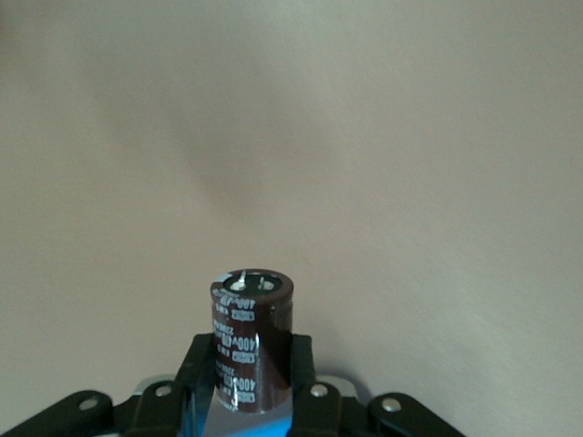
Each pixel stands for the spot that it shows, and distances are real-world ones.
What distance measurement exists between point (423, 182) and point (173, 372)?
0.740 feet

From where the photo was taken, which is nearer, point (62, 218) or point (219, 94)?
point (219, 94)

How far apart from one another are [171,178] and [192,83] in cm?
6.5

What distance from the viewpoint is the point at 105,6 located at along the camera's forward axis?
270 mm

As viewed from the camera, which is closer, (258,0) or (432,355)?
(258,0)

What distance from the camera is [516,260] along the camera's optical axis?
0.265m

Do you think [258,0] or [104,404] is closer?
[104,404]

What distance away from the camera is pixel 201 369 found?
5.32 inches

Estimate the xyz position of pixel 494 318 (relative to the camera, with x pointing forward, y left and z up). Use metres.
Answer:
(0.273, -0.132, -0.065)

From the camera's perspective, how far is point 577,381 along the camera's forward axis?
273mm

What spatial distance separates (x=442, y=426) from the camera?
102 millimetres

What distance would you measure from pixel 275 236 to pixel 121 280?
0.397 ft

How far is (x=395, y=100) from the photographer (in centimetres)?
25.8

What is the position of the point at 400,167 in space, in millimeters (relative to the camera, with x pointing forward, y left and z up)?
(264, -69, 32)

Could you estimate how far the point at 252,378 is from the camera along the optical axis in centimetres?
13.9

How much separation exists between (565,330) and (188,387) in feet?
0.830

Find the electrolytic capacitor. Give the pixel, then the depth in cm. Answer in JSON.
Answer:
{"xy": [249, 342], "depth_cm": 13.6}

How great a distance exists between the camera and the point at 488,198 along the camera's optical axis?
26.1 centimetres
